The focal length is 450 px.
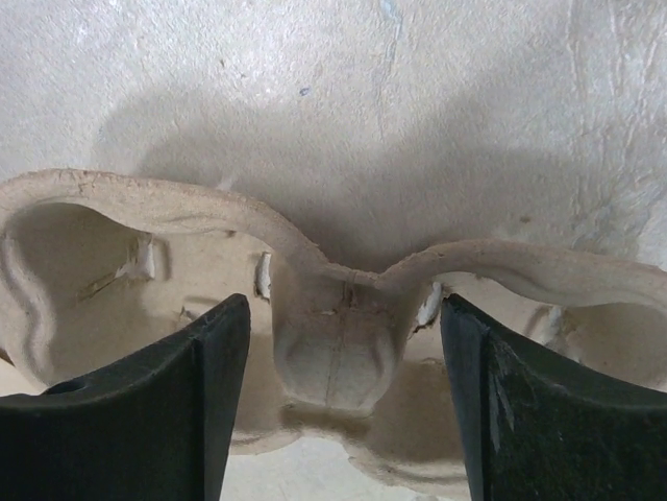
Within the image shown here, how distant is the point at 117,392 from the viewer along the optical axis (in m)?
0.071

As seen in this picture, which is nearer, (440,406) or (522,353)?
(522,353)

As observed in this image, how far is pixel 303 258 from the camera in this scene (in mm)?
121

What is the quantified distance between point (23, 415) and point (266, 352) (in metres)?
0.142

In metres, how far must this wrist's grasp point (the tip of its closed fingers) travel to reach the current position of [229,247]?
0.052

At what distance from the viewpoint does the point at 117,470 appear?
6.5cm

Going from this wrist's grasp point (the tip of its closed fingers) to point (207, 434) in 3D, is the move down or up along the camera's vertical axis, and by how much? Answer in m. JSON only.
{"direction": "down", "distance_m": 0.024}

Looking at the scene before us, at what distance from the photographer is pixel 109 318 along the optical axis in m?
0.171

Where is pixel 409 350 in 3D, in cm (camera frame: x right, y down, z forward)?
(3.1, 4.1, 18.5)

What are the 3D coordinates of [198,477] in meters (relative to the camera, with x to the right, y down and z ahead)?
(-0.029, 0.049, 0.097)

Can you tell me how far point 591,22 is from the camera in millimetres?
121

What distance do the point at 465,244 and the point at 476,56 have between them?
57mm

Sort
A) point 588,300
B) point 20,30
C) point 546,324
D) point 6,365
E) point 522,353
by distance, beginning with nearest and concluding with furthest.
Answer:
1. point 522,353
2. point 588,300
3. point 20,30
4. point 546,324
5. point 6,365

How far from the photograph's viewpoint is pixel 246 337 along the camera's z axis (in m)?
0.142

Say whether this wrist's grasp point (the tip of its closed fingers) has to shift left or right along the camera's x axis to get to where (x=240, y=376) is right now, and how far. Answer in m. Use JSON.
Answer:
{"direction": "left", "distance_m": 0.031}

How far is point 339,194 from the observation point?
15.6cm

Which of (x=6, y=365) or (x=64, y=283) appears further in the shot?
(x=6, y=365)

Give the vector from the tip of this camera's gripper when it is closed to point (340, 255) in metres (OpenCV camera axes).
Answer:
(-0.001, -0.016, 0.019)

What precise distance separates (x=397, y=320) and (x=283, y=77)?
8.1 centimetres

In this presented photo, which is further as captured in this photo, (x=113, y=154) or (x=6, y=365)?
(x=6, y=365)

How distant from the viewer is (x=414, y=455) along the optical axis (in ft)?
0.519

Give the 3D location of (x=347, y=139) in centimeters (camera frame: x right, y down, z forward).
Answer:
(0.5, -3.6, 14.6)

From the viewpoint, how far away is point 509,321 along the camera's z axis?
17.2 cm

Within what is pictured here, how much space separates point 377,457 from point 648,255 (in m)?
0.118

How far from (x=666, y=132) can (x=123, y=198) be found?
6.12 inches

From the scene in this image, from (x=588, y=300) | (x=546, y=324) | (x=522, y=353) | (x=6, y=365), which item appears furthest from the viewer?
(x=6, y=365)

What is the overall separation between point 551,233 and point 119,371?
0.448ft
